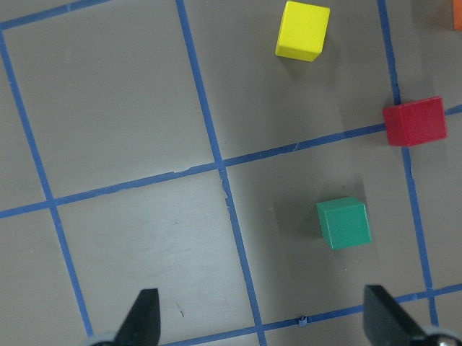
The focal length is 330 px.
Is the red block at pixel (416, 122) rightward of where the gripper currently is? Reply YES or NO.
YES
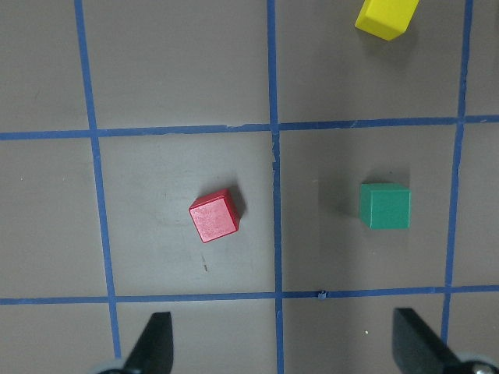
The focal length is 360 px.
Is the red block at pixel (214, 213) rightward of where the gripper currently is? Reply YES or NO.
NO
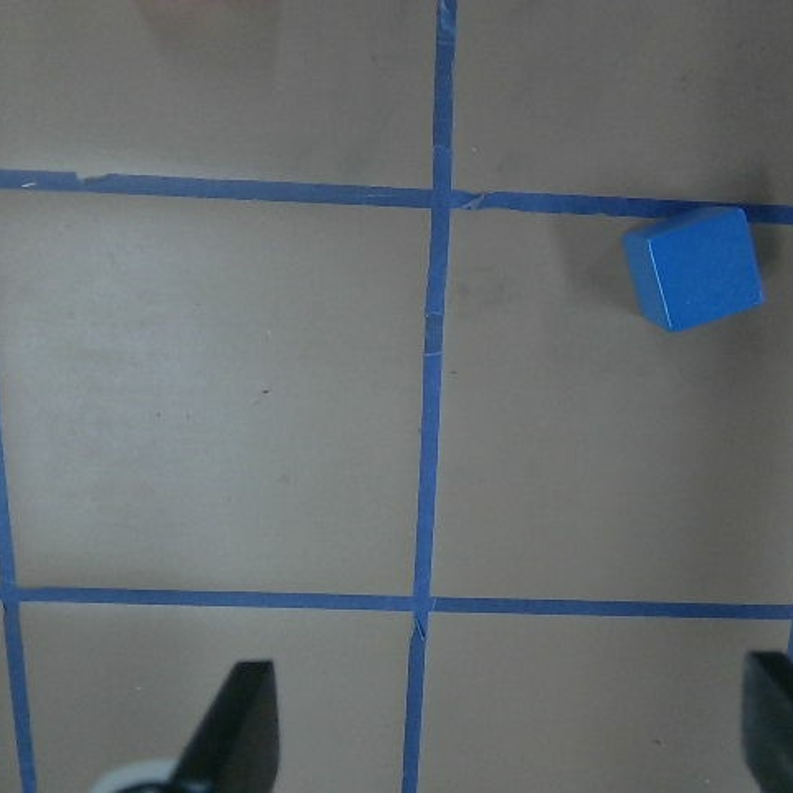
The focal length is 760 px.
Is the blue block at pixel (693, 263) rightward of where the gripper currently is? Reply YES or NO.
YES
